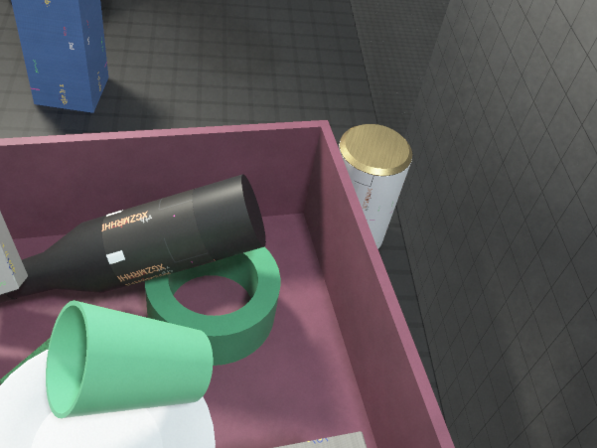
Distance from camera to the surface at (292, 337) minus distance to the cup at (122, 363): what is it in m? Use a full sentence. Along the optical axis, the surface at (292, 337) is offset behind the cup at (122, 363) by 0.187m.
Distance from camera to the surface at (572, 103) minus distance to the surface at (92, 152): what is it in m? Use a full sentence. Along the optical axis, the surface at (572, 103) is offset behind the surface at (92, 152) by 0.280m.
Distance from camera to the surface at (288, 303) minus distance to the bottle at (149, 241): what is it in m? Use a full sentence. Along the optical axis, the surface at (288, 303) is offset behind the bottle at (149, 241) by 0.108m.
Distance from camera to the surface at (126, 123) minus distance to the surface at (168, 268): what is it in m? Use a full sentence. Along the optical axis, the surface at (126, 123) is offset behind the surface at (168, 268) by 0.230m.
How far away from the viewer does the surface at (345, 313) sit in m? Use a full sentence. The distance from the camera to the surface at (345, 313) comes out to 0.582m.
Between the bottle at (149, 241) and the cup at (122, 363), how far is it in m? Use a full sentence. The direct distance between the cup at (122, 363) and the bottle at (149, 241) works out to 0.125m.
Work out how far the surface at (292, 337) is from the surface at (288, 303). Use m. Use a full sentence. Measured point to point, the surface at (292, 337) and the surface at (288, 303) are 0.036m apart.
